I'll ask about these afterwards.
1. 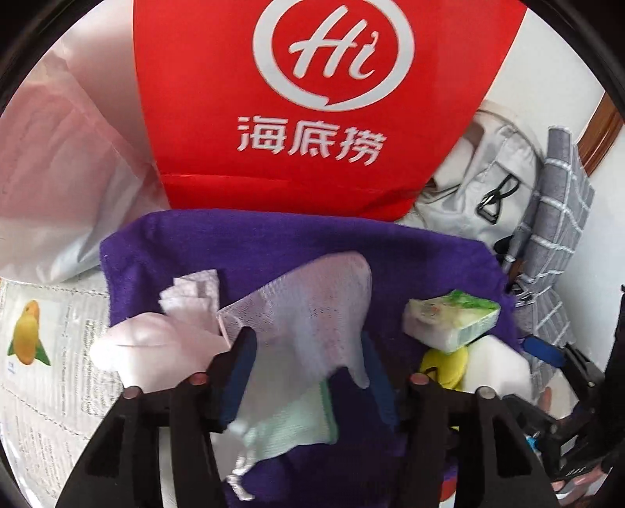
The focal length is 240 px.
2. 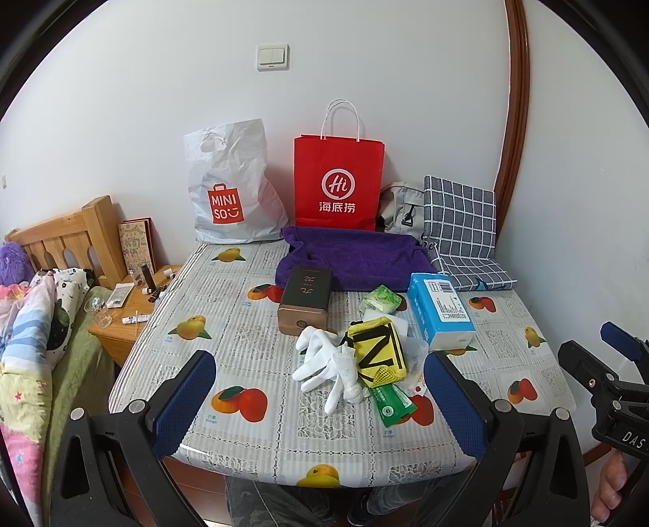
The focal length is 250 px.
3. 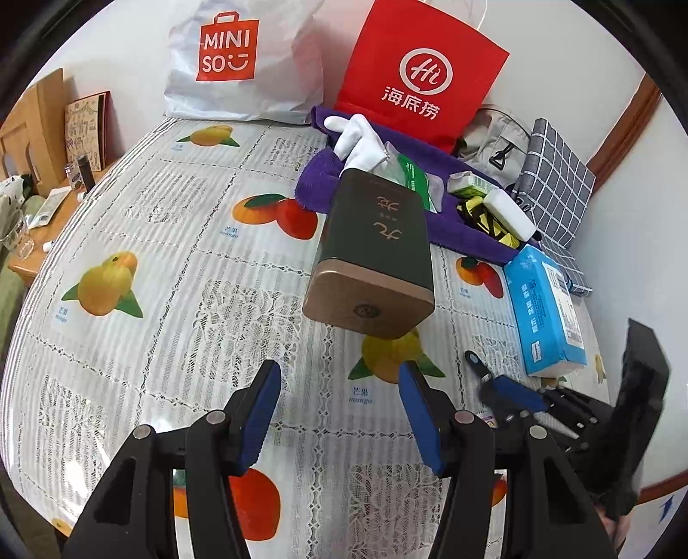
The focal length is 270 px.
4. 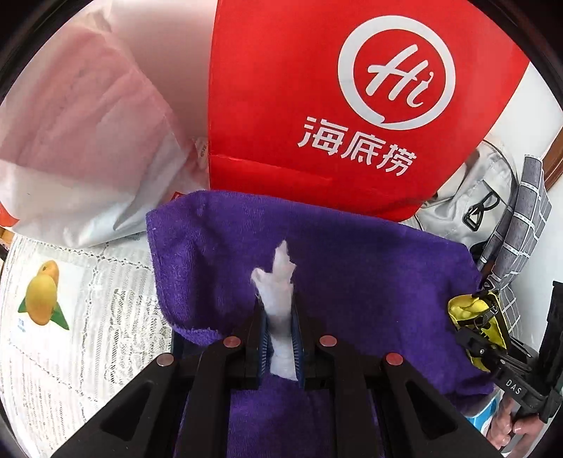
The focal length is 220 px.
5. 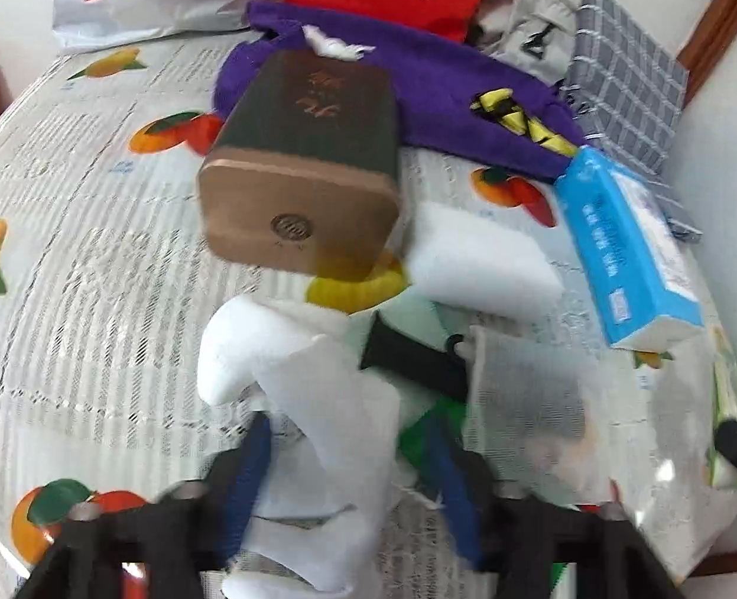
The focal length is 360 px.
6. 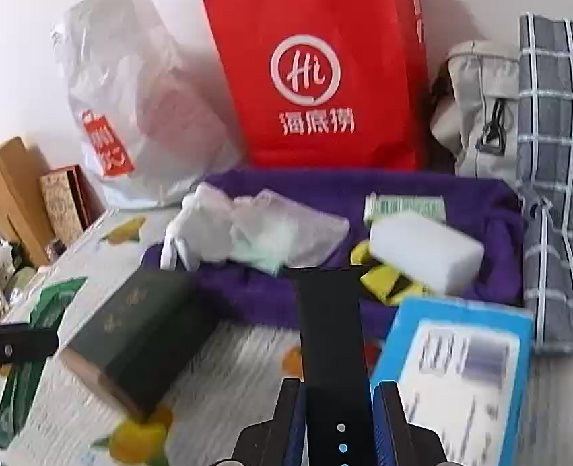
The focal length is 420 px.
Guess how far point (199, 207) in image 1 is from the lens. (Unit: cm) about 18.1 cm
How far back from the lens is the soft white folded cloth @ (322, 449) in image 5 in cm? about 10.2 cm
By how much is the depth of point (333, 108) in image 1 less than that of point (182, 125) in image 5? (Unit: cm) 9.1 cm
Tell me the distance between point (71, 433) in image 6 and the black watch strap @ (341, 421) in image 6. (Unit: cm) about 31.1 cm
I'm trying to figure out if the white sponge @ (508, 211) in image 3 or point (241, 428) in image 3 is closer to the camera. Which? point (241, 428) in image 3
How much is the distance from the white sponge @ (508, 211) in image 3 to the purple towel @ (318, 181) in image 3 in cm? about 26.0 cm
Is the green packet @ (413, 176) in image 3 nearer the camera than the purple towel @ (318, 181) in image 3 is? no
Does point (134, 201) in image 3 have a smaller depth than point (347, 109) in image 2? yes
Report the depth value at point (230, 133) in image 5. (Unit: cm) about 12.8 cm
